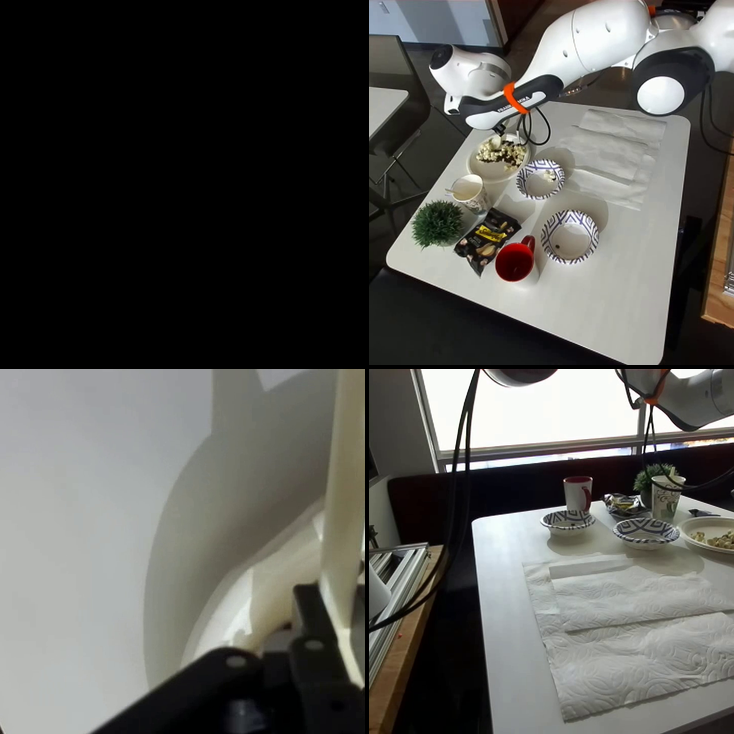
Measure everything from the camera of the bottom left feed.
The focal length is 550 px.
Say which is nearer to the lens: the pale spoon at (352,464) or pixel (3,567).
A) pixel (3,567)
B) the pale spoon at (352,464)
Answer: B)
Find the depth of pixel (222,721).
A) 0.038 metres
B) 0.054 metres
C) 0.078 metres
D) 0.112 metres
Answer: D)
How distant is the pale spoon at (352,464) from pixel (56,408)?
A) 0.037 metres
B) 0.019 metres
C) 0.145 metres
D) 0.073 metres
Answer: C)
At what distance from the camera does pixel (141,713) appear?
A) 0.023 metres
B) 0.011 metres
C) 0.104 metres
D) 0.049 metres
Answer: C)
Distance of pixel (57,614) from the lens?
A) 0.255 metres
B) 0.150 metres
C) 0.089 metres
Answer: A)
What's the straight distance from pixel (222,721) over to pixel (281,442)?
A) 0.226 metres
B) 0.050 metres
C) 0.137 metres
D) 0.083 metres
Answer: C)
